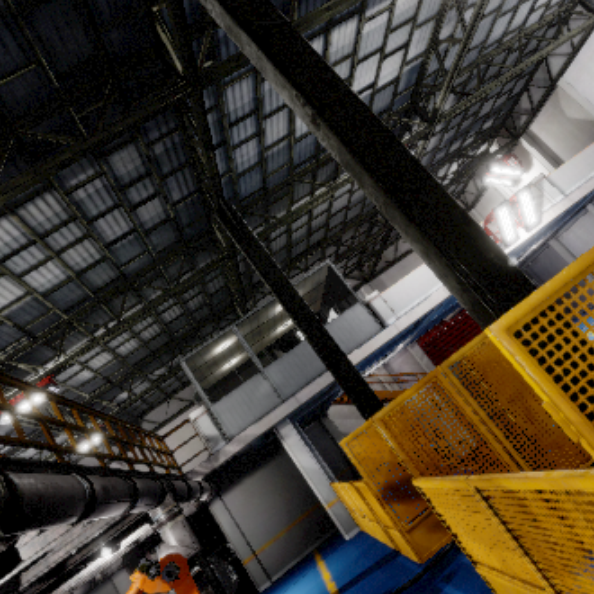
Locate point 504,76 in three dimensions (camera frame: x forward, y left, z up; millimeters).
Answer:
(18465, -6773, 7284)

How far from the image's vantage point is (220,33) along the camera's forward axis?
10.1 m

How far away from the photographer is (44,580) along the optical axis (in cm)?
1040

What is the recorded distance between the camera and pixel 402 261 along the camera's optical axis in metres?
32.8

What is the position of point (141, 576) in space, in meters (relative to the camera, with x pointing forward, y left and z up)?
(7.54, 1.97, -3.45)

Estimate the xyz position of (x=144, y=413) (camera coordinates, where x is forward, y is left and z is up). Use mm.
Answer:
(30030, 7869, -5790)

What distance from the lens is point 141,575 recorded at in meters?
7.54

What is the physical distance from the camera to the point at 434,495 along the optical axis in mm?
5966

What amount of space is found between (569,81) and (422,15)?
1102 centimetres

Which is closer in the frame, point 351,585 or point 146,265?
point 351,585

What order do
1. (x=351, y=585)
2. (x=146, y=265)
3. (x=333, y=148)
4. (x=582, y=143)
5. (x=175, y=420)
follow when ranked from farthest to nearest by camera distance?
(x=175, y=420) → (x=582, y=143) → (x=146, y=265) → (x=351, y=585) → (x=333, y=148)

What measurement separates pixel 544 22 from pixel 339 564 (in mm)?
18103

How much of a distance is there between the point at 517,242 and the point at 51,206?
604 inches

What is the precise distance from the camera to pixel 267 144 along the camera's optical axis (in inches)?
580

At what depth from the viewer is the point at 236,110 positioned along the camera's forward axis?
12.6 meters

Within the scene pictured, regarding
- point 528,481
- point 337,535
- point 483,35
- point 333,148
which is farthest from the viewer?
point 337,535

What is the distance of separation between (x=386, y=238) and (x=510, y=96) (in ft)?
26.5

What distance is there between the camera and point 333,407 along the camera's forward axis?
99.7ft

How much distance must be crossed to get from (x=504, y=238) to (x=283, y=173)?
26.9 feet

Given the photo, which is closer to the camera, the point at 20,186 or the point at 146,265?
the point at 20,186

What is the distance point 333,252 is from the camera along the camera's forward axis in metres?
27.3

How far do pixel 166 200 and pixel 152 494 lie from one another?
7057mm

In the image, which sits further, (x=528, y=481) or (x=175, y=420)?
(x=175, y=420)
